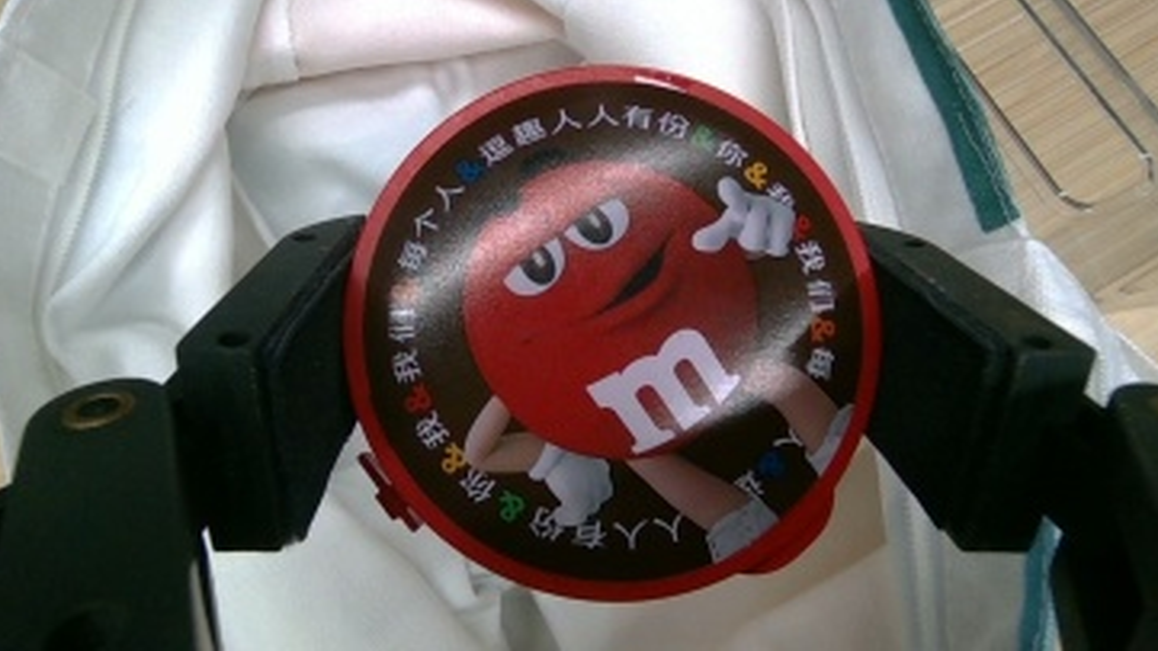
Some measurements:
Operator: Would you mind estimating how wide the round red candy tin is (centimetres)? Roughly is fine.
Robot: Approximately 6 centimetres
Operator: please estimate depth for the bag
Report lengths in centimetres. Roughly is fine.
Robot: Approximately 21 centimetres
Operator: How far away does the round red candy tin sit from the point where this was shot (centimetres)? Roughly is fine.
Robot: Approximately 8 centimetres
